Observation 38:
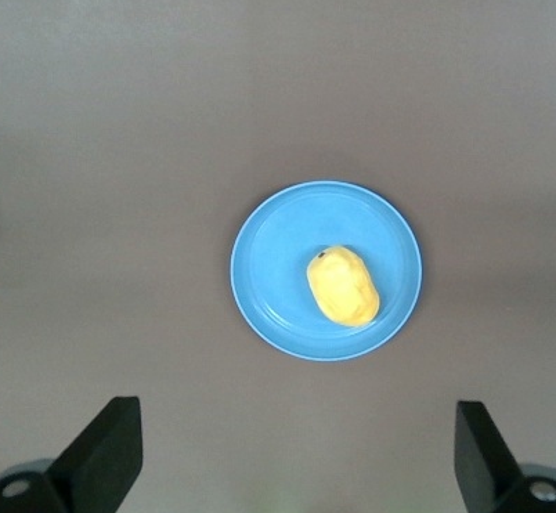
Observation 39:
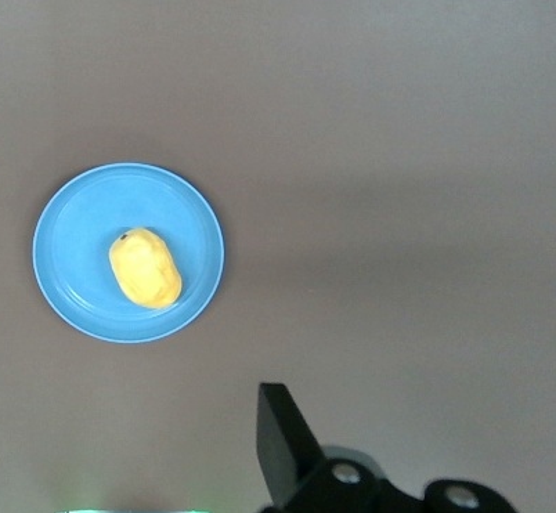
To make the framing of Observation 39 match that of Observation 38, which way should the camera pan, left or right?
left
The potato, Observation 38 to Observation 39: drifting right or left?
left
